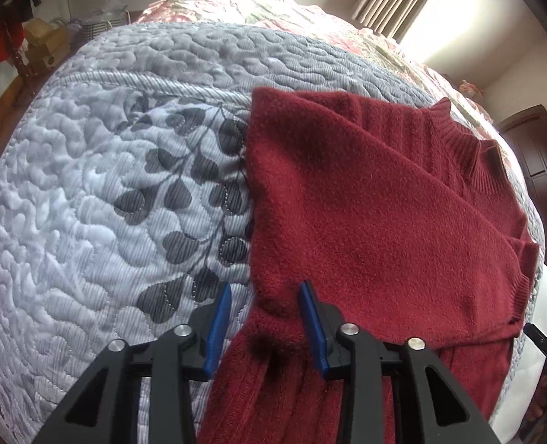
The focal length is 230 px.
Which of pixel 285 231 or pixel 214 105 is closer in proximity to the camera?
pixel 285 231

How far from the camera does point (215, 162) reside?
0.148 metres

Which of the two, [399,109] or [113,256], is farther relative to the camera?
[399,109]

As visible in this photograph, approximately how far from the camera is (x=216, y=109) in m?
0.153

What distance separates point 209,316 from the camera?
0.087m

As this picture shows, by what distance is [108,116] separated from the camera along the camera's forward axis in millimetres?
134

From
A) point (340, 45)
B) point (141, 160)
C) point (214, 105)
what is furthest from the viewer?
point (340, 45)

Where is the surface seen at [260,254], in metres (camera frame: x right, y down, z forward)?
(-0.007, 0.018, 0.125)

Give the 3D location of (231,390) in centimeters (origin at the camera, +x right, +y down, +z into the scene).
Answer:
(-2.2, 9.2, 9.9)

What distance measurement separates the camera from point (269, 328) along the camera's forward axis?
108mm

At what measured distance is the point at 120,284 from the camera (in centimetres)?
10.6

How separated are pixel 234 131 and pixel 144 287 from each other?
0.121m

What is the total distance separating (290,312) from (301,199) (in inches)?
2.78

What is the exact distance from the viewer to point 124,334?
98 millimetres

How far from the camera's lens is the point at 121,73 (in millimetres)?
136

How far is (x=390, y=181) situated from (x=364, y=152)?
0.103 ft

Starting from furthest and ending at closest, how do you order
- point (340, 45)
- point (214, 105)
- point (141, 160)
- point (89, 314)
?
point (340, 45) > point (214, 105) > point (141, 160) > point (89, 314)

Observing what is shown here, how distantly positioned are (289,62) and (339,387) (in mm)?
278

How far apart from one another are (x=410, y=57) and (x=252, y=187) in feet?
4.073

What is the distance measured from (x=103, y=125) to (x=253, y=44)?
16.2 centimetres

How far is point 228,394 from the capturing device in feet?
0.320

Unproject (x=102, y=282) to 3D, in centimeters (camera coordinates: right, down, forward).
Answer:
(-9.9, 3.4, 10.1)

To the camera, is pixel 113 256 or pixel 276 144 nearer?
pixel 113 256
